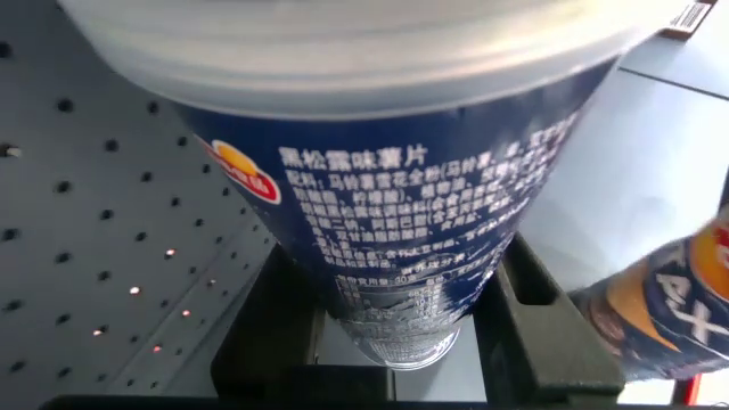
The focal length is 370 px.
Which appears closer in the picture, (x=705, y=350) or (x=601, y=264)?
(x=705, y=350)

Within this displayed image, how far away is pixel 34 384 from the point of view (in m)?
0.17

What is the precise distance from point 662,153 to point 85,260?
42.3 centimetres

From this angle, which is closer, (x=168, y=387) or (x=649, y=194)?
(x=168, y=387)

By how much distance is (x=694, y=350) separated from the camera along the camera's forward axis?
168 millimetres

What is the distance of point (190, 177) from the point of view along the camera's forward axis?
199 millimetres

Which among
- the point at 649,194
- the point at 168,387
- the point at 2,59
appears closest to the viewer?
the point at 2,59

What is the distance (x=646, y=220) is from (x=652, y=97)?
0.14 metres

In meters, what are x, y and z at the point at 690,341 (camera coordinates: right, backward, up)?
(0.148, -0.167, -0.060)

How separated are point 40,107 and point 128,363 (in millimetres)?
157

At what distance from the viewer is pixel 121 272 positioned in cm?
18.7

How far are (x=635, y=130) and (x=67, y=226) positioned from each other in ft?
1.38

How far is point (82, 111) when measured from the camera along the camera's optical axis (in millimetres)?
141

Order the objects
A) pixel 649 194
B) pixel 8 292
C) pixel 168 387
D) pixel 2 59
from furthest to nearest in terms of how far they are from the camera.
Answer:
pixel 649 194 > pixel 168 387 > pixel 8 292 > pixel 2 59

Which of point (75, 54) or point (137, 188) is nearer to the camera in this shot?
point (75, 54)

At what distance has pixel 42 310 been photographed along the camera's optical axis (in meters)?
0.16

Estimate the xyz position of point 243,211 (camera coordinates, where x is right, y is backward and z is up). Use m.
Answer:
(-0.081, -0.248, -0.001)

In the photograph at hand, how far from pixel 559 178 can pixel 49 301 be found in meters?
0.35

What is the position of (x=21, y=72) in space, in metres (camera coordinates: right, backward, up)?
(-0.113, -0.121, 0.045)

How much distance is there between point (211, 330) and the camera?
0.895 ft

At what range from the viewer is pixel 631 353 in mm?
199

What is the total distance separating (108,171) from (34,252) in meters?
0.04

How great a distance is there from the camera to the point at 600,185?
31.0cm
